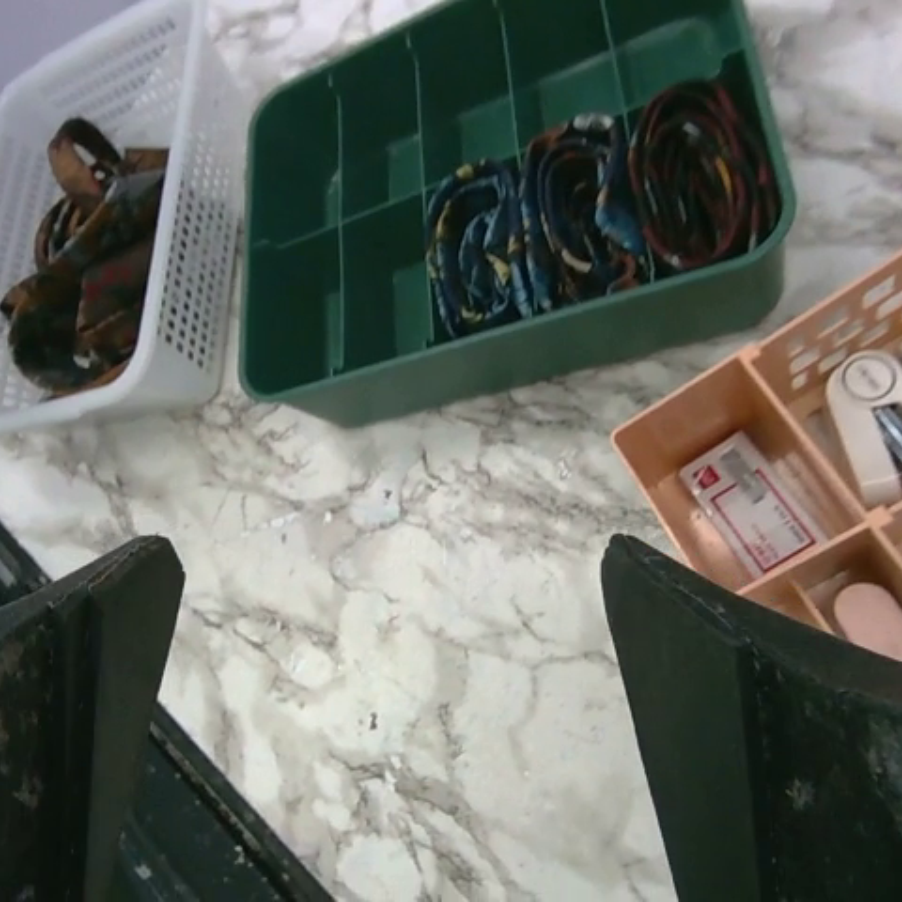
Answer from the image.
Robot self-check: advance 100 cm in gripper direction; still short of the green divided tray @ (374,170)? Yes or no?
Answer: No
